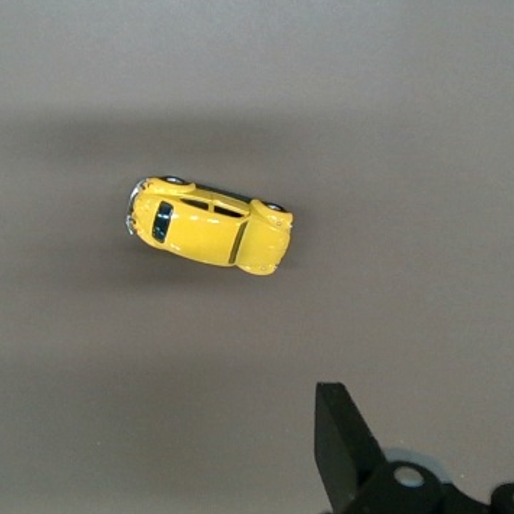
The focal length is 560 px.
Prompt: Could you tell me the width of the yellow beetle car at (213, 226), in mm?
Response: 50 millimeters

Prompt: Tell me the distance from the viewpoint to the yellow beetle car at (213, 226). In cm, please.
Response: 34.7 centimeters

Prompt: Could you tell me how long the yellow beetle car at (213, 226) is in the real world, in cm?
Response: 10.7 centimeters

